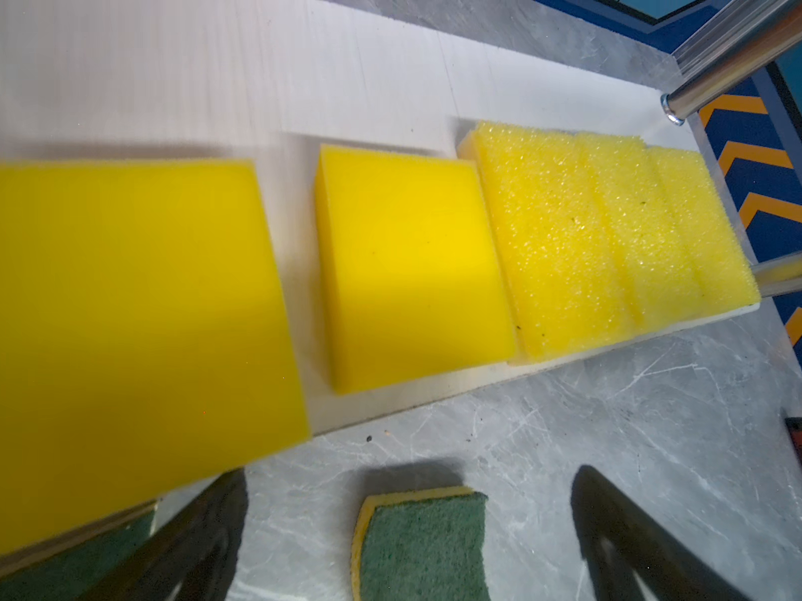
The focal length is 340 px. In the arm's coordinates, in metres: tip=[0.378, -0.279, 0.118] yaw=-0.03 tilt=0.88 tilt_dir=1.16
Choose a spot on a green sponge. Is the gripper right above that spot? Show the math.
Green sponge: at (418, 539)
Where the gripper would land: (330, 455)
Offset right in the picture ≈ 0.041 m
Offset up in the picture ≈ -0.036 m
Picture right, in the arm's axes = (cos(yaw), sin(yaw)) = (cos(-0.03), sin(-0.03)) = (1.000, -0.030)
Picture up, in the arm's axes = (-sin(yaw), cos(yaw)) = (0.030, 1.000)
Move = offset right * picture right + offset up * picture up = 0.041 * (1.000, -0.030) + (-0.036) * (0.030, 1.000) = (0.040, -0.037) m
Goal = tip + move = (0.378, -0.279) + (0.040, -0.037) = (0.418, -0.316) m
Length of the move = sqrt(0.040^2 + (-0.037)^2) = 0.054 m
Lined up (within 0.02 m)? 0.054 >= 0.02, so no
